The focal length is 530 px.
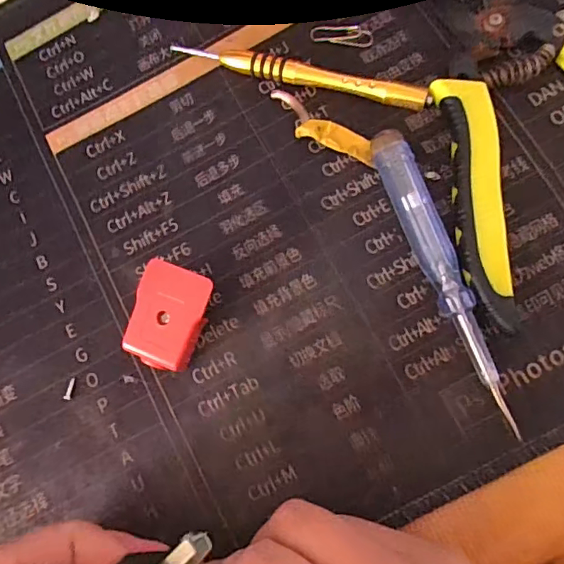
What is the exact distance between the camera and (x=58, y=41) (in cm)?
25.3

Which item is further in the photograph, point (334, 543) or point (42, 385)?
point (42, 385)

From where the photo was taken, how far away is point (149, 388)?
21.5 cm

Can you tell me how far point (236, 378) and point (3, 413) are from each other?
102 millimetres

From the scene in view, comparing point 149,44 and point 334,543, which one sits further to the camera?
point 149,44

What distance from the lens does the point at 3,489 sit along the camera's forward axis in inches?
8.48

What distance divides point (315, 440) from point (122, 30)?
8.09 inches

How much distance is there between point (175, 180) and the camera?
232 mm

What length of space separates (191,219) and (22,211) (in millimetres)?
79

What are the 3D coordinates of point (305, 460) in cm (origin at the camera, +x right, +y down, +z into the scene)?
(0.9, 7.0, 20.4)

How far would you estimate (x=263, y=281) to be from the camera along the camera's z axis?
0.711 feet

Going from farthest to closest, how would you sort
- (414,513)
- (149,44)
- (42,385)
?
(149,44)
(42,385)
(414,513)

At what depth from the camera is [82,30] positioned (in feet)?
0.83

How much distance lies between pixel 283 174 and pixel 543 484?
157 mm

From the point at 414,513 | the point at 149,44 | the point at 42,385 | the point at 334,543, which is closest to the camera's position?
the point at 334,543

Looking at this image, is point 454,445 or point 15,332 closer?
point 454,445

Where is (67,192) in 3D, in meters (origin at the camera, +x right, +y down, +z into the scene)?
(-0.096, -0.040, 0.235)

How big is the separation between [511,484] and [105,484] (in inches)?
6.20

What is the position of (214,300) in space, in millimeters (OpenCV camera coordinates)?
(-28, 7, 217)

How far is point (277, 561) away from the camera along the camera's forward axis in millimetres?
158

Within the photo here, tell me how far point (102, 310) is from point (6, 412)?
59 mm

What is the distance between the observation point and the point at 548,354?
0.661ft

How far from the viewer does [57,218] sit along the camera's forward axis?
0.23m
